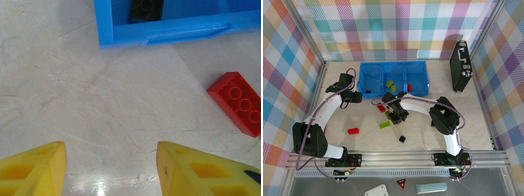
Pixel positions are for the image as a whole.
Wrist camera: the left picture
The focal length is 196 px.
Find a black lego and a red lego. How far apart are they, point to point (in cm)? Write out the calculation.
Black lego: at (147, 4), depth: about 19.2 cm
Red lego: at (241, 104), depth: about 20.1 cm
Difference across the image: about 14.2 cm
Depth difference = 20.1 - 19.2 = 0.9 cm
Distance = sqrt(difference across the image^2 + depth difference^2) = sqrt(14.2^2 + 0.9^2) = 14.2 cm
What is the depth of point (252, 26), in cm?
16.5
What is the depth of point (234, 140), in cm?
22.0
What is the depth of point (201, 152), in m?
0.08
